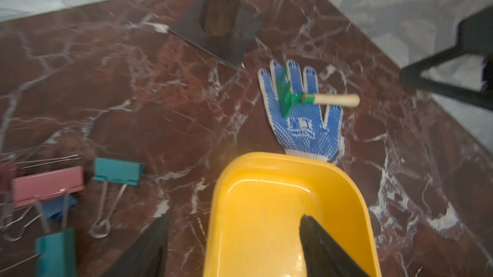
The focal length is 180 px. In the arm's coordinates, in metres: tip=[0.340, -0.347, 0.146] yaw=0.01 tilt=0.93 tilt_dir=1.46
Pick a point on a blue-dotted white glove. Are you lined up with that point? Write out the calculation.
Blue-dotted white glove: at (307, 135)
Going straight down, the gripper lands at: (219, 222)
Gap right in the image: about 0.142 m
Gap up in the image: about 0.114 m
Image right, in the arm's axes = (cos(yaw), sin(yaw)) = (cos(0.01), sin(0.01)) = (1.000, 0.010)
Image up, in the arm's axes = (-sin(yaw), cos(yaw)) = (-0.010, 1.000)
Move = gap right * image right + gap up * image up = 0.142 * (1.000, 0.010) + 0.114 * (-0.010, 1.000) = (0.141, 0.115) m
Goal = tip + move = (0.340, -0.347) + (0.141, 0.115) = (0.481, -0.232) m
Distance to move = sqrt(0.141^2 + 0.115^2) = 0.182 m
Lined up (within 0.02 m)? 0.182 >= 0.02, so no
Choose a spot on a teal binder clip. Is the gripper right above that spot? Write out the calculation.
Teal binder clip: at (117, 171)
Going straight down, the gripper lands at: (219, 222)
Gap right in the image: about -0.121 m
Gap up in the image: about 0.050 m
Image right, in the arm's axes = (cos(yaw), sin(yaw)) = (cos(0.01), sin(0.01)) = (1.000, 0.010)
Image up, in the arm's axes = (-sin(yaw), cos(yaw)) = (-0.010, 1.000)
Move = gap right * image right + gap up * image up = -0.121 * (1.000, 0.010) + 0.050 * (-0.010, 1.000) = (-0.121, 0.049) m
Goal = tip + move = (0.340, -0.347) + (-0.121, 0.049) = (0.219, -0.298) m
Distance to move = sqrt((-0.121)^2 + 0.049^2) = 0.131 m
Lined up (within 0.02 m)? 0.131 >= 0.02, so no
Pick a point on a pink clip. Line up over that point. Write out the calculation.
Pink clip: at (46, 186)
Going straight down, the gripper lands at: (219, 222)
Gap right in the image: about -0.177 m
Gap up in the image: about 0.031 m
Image right, in the arm's axes = (cos(yaw), sin(yaw)) = (cos(0.01), sin(0.01)) = (1.000, 0.010)
Image up, in the arm's axes = (-sin(yaw), cos(yaw)) = (-0.010, 1.000)
Move = gap right * image right + gap up * image up = -0.177 * (1.000, 0.010) + 0.031 * (-0.010, 1.000) = (-0.177, 0.029) m
Goal = tip + move = (0.340, -0.347) + (-0.177, 0.029) = (0.163, -0.318) m
Distance to move = sqrt((-0.177)^2 + 0.029^2) = 0.179 m
Lined up already (within 0.02 m)? 0.179 >= 0.02, so no
